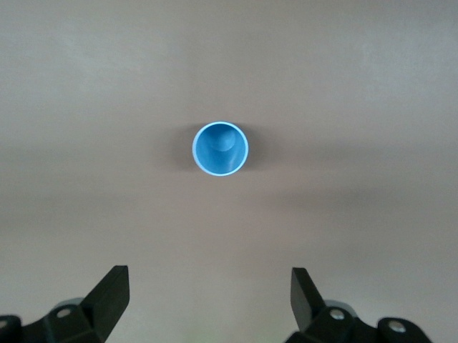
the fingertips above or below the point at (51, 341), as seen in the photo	Above.
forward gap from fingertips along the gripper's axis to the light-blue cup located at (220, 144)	343 mm.
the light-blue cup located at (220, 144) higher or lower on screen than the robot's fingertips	Higher.
